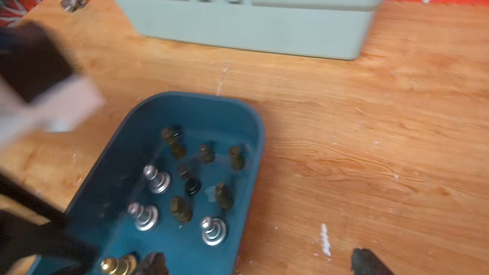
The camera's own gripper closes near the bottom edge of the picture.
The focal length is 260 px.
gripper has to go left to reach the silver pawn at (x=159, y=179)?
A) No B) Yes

B

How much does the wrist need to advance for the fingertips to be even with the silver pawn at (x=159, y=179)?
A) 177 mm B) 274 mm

A

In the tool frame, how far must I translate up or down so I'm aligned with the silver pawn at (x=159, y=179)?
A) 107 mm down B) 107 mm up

A

